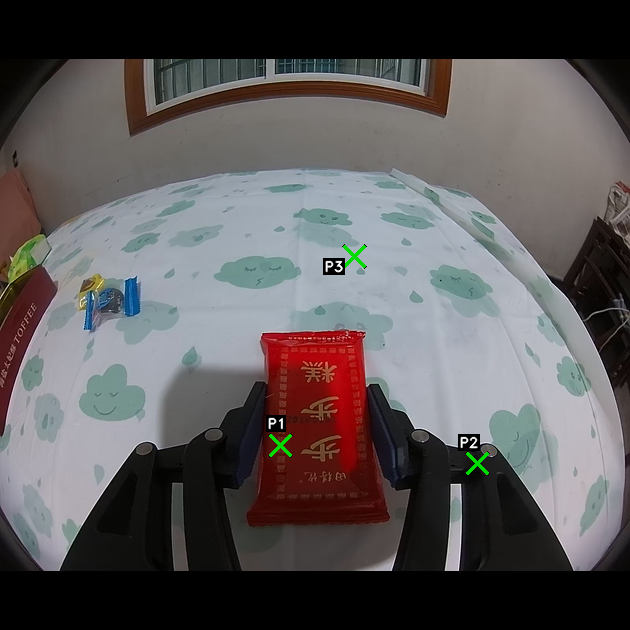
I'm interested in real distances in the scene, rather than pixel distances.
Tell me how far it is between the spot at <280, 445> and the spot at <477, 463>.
~7.7 cm
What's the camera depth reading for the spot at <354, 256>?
~21.0 cm
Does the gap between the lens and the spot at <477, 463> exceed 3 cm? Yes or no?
yes
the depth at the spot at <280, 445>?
~9.3 cm
